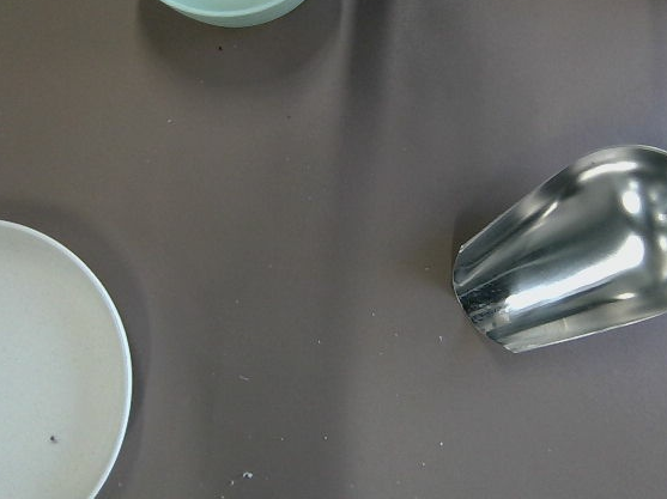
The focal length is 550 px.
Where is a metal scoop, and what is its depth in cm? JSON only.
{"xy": [593, 247], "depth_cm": 32.2}
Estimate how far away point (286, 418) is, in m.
0.34
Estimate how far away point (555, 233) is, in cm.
32.5
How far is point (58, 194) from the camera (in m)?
0.36
